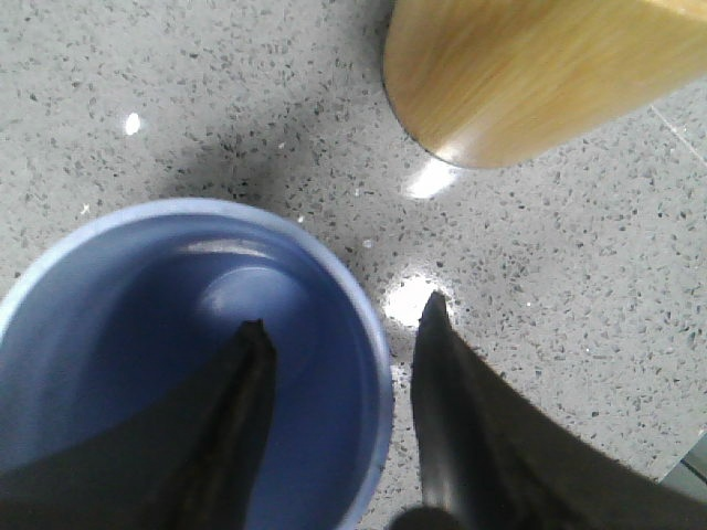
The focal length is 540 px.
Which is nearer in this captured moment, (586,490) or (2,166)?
(586,490)

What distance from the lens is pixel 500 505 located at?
0.238ft

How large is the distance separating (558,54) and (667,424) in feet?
0.574

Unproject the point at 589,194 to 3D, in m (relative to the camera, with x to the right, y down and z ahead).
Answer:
(0.093, -0.018, 0.216)

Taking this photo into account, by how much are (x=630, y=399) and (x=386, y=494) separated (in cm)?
10.2

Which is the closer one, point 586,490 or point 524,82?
point 586,490

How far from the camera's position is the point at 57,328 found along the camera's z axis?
117 mm

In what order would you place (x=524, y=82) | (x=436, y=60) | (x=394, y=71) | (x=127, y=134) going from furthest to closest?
(x=127, y=134) > (x=394, y=71) > (x=436, y=60) > (x=524, y=82)

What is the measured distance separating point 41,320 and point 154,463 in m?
0.057

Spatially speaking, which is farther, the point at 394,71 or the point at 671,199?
the point at 671,199

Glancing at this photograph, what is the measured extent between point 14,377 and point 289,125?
0.132 metres

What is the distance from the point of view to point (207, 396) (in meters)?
0.086

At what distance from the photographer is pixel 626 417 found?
0.214 m

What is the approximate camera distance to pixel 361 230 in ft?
0.688

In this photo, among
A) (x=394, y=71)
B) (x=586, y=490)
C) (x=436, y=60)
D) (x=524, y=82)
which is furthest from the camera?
(x=394, y=71)

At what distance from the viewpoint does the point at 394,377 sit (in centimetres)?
20.9

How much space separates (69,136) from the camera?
205mm

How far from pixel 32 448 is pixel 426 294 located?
0.455ft

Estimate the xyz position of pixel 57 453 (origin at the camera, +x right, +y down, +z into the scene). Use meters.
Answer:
(-0.038, 0.027, 0.070)

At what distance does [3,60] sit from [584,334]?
24.5 centimetres

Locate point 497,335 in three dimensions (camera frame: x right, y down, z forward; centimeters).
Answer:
(5.6, 3.7, 21.2)

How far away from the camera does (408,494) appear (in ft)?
0.681

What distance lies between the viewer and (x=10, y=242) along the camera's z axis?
20.2 cm
